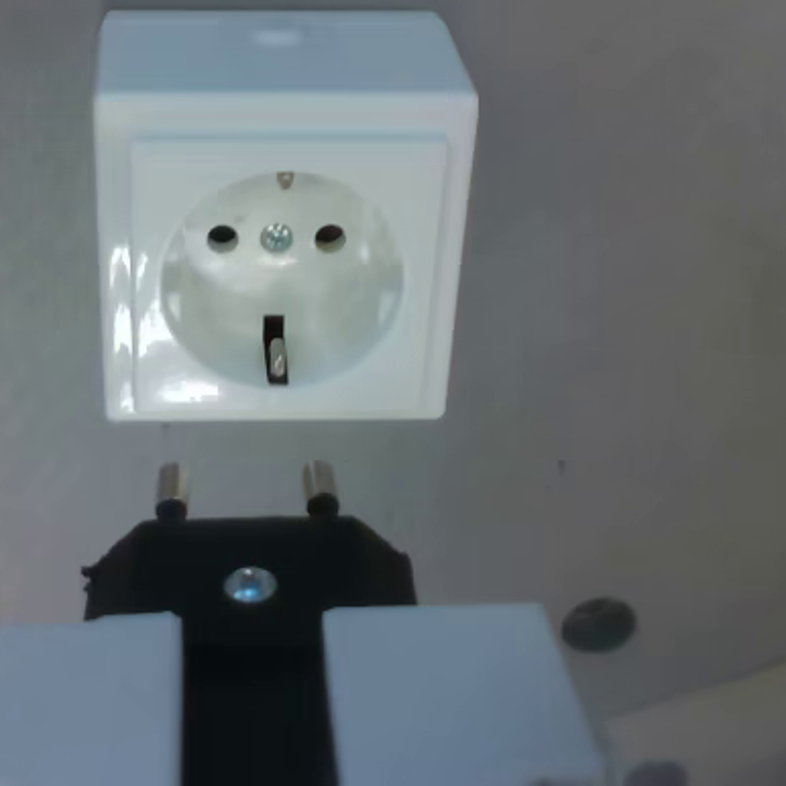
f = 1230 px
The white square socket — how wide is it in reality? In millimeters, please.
58 millimetres
